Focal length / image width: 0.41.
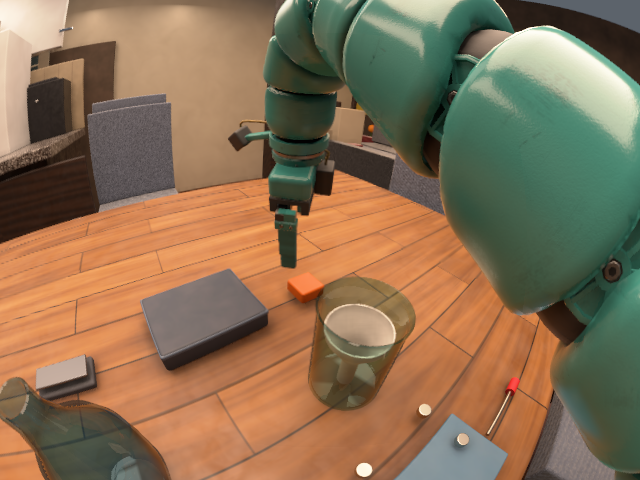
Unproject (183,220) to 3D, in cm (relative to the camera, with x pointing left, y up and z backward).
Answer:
(35.2, 5.0, -61.8)

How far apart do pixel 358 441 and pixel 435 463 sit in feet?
0.29

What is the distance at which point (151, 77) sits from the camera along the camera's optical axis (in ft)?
6.64

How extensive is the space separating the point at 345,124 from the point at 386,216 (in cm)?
185.1

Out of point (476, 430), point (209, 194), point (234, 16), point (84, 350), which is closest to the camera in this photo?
point (476, 430)

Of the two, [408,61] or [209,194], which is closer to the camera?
[408,61]

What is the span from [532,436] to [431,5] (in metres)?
0.44

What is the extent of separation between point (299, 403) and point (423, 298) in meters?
0.29

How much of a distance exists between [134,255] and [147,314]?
23.6cm

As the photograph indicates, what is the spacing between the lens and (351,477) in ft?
0.61

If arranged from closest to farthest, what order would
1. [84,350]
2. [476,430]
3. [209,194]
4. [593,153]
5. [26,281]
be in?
1. [593,153]
2. [476,430]
3. [84,350]
4. [26,281]
5. [209,194]

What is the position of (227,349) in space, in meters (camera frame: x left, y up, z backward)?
(0.123, -0.146, -0.316)

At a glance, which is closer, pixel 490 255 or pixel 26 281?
pixel 490 255

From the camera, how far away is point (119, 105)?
3.556ft

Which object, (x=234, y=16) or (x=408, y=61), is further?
(x=234, y=16)

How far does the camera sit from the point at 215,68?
242.8 cm

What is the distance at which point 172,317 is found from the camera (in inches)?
11.96

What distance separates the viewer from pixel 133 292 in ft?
1.22

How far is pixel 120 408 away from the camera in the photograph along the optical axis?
0.658 feet

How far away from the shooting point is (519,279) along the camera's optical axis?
2.14 inches

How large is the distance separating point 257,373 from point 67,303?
0.38 metres

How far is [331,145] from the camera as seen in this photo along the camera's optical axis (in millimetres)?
2319

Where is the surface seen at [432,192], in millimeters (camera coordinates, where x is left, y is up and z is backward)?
(-424, 179, -923)
